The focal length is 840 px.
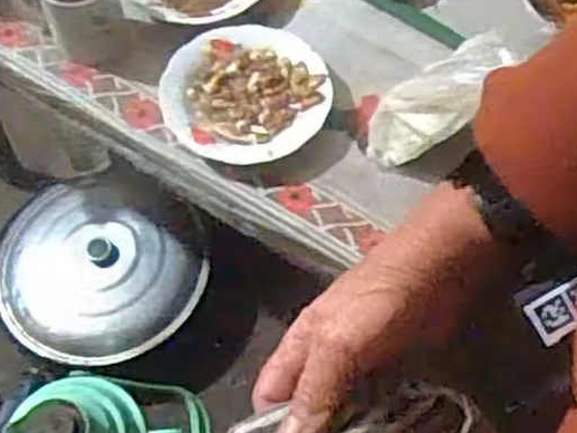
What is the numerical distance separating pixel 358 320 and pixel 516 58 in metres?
0.379

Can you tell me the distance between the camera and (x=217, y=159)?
834mm

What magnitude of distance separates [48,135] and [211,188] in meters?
0.547

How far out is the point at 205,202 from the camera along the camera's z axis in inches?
34.94

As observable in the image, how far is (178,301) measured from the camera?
121.1 cm

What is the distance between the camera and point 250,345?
125.4 centimetres

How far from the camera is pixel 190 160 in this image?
0.859 meters

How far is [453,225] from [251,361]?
0.900 metres

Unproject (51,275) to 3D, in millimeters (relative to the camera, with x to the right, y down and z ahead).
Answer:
(-333, 82, 1210)

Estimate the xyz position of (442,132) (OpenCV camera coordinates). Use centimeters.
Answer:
(14.2, -7.8, 77.1)

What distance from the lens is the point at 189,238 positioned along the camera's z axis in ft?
4.069

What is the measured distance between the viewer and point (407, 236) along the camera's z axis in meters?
0.415

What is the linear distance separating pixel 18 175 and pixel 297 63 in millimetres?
708

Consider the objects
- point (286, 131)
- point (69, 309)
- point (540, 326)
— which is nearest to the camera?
point (540, 326)

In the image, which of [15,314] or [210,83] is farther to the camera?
[15,314]

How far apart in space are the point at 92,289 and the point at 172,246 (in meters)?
0.127

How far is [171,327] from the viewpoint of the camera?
1.212 metres

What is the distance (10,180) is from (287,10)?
2.270 ft

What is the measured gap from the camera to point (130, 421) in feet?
2.941

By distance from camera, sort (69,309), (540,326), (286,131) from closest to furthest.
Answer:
(540,326) < (286,131) < (69,309)

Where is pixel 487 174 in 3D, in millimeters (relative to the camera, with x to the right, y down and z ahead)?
(94, -20, 394)

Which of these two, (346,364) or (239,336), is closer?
(346,364)

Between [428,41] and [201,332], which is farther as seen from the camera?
[201,332]
